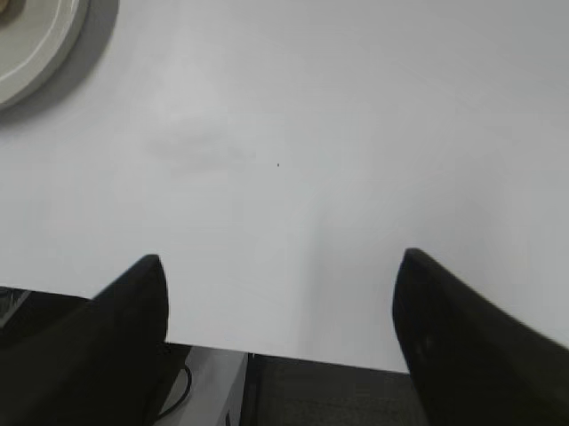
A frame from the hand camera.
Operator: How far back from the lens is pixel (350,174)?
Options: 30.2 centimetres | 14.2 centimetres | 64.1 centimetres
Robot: 30.2 centimetres
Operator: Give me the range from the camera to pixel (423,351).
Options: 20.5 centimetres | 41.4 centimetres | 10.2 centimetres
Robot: 10.2 centimetres
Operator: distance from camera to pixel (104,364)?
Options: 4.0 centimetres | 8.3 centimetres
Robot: 8.3 centimetres
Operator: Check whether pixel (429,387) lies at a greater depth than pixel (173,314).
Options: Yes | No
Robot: No
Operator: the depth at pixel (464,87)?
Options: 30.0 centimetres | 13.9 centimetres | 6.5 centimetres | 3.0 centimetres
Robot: 30.0 centimetres
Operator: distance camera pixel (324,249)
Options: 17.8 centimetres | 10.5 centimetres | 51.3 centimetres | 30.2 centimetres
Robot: 30.2 centimetres
